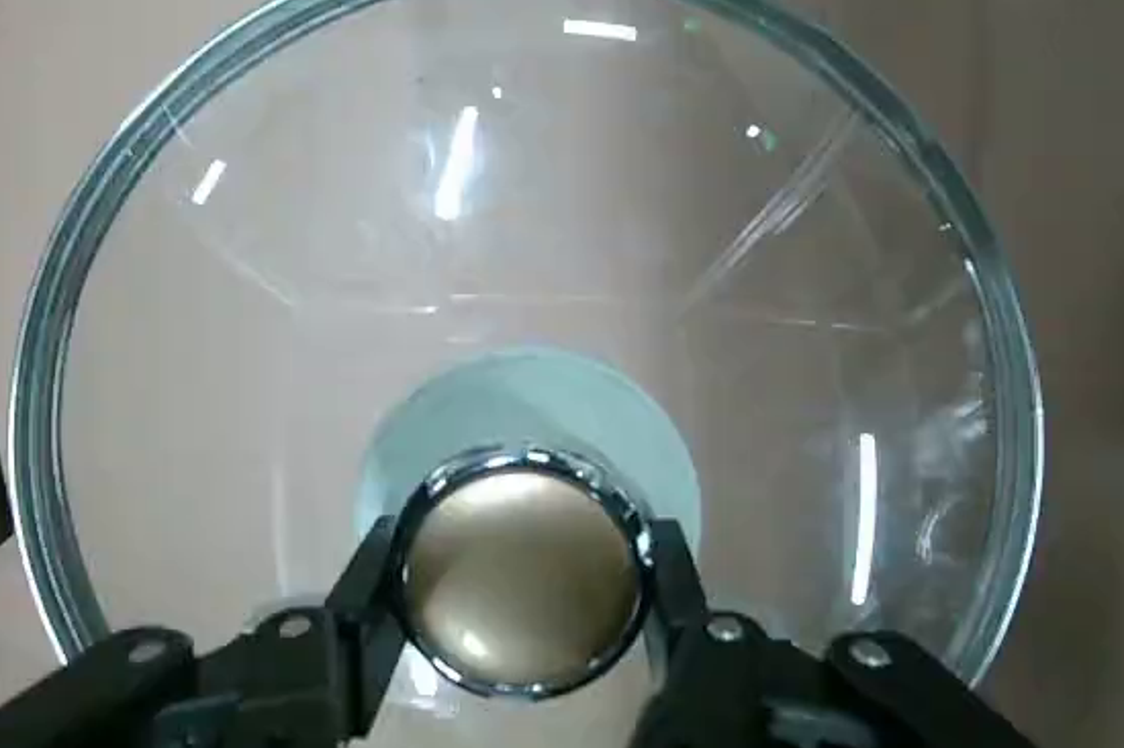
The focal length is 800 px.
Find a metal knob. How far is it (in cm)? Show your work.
Pixel: (526, 556)
Edges: (509, 696), (529, 447)
Span in the image = sqrt((529 - 509)^2 + (696 - 447)^2) = 250 px
Physical span ≈ 4.3 cm
Distance = focal length * physical span / span in the image = 800 * 4.3 / 250 = 13.8 cm
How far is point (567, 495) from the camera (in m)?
0.137
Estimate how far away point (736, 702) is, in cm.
8.8
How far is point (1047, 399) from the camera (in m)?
0.406
